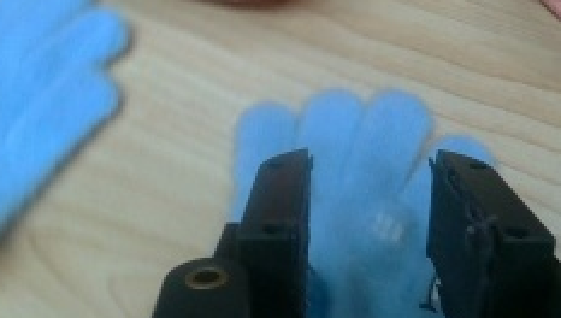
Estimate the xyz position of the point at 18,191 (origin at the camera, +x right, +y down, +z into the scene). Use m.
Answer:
(-0.077, 0.010, 0.160)

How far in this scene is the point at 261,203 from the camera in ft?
0.28

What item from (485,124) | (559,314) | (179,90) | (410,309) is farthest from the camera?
(179,90)

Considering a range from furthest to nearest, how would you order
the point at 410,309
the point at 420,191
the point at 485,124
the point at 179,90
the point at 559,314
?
the point at 179,90, the point at 485,124, the point at 420,191, the point at 410,309, the point at 559,314

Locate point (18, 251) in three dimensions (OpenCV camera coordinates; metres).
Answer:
(-0.077, 0.028, 0.160)

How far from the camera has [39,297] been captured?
0.15 metres

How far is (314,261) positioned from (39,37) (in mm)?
128

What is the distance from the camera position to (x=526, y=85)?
16.5cm

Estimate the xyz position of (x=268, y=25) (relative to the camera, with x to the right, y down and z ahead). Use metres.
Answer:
(-0.004, -0.048, 0.190)

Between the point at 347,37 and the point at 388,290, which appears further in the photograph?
the point at 347,37

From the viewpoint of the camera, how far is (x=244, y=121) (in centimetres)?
17.1

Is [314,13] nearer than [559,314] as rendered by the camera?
No

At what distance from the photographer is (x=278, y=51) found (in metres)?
0.18

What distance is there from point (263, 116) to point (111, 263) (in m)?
0.06

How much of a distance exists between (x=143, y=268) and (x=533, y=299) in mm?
111

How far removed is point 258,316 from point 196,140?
101 millimetres

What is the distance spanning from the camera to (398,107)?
163 millimetres

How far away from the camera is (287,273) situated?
0.07m

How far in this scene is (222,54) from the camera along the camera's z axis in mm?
187

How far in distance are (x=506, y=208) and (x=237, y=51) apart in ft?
0.42

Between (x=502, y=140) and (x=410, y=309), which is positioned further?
(x=502, y=140)

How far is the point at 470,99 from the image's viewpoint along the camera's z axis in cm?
16.5
